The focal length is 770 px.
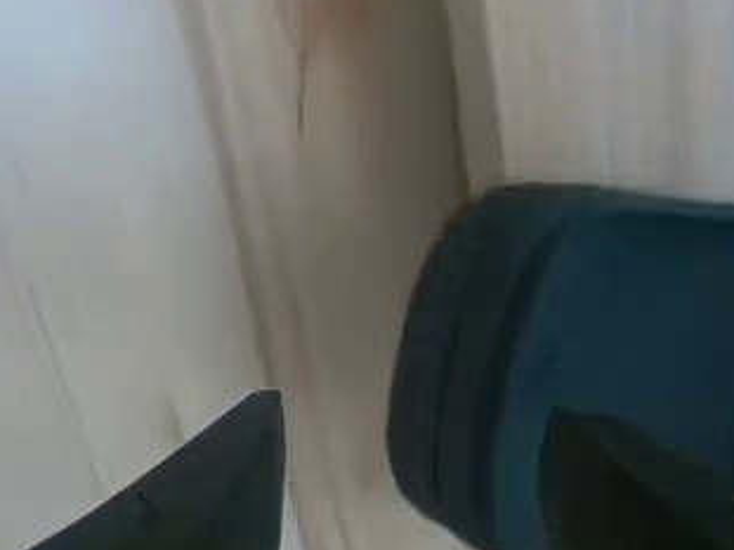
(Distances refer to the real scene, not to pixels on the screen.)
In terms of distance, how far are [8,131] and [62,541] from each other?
113 mm

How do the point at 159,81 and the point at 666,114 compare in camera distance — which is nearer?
the point at 159,81

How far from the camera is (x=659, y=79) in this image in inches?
7.68

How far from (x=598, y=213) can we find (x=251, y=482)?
0.086 metres

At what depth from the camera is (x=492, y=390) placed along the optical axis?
12.9cm

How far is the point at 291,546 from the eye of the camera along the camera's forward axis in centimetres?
20.5

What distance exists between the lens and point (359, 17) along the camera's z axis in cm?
19.6

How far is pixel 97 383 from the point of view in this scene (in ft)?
0.553

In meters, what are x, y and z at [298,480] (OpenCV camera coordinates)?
(-0.019, 0.055, 0.203)

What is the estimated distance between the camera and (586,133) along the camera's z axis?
0.597 ft

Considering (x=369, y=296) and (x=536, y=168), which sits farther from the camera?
(x=369, y=296)

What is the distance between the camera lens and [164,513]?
0.222ft

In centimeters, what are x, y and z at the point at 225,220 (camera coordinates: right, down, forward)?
(-3.4, -1.3, 18.2)

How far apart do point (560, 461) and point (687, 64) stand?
0.143 meters

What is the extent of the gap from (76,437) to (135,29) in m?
0.090

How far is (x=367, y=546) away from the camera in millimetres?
221

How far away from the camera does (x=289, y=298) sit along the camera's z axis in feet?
0.638

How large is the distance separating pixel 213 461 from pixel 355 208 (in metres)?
0.129

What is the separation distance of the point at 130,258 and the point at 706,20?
0.517 ft

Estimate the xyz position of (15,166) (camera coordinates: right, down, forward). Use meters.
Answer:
(-0.072, -0.022, 0.153)

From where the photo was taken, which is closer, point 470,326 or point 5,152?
point 470,326

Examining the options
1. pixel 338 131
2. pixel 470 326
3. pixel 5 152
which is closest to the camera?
pixel 470 326

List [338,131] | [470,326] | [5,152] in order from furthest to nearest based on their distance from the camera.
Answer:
1. [338,131]
2. [5,152]
3. [470,326]
